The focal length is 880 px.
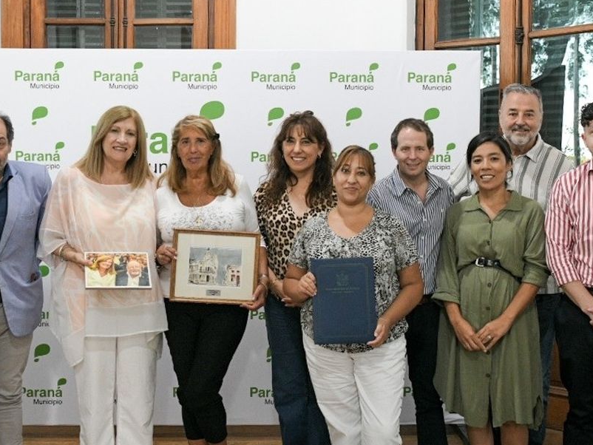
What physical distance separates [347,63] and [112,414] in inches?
83.9

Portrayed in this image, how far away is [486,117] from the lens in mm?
5220

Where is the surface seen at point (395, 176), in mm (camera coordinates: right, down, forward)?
(389, -182, 3558)

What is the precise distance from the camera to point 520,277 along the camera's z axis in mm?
3323

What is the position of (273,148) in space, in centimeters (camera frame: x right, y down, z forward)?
(-9, -29, 344)

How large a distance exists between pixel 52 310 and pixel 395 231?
1.38m

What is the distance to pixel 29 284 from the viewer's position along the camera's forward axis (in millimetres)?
3352

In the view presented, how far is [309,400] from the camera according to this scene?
11.2ft

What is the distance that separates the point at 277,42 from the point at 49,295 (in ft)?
7.13

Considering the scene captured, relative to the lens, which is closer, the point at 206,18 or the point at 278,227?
the point at 278,227

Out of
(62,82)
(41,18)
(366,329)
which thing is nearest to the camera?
(366,329)

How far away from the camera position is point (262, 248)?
333 centimetres

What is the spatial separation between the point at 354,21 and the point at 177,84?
1.56 meters

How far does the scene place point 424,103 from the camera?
14.9ft

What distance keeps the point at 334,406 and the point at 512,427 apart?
0.72 m

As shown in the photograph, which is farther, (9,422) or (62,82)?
(62,82)

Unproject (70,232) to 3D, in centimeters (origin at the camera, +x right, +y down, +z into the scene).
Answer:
(-85, 4, 327)

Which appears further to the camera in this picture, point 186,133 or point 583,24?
point 583,24

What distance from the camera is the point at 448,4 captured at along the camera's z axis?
538 cm

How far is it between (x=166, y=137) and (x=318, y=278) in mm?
1694

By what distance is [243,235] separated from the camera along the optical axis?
10.5 feet

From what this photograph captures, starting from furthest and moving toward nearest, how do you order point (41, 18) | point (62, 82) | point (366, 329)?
point (41, 18) > point (62, 82) > point (366, 329)

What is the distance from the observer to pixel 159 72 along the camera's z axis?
440 centimetres
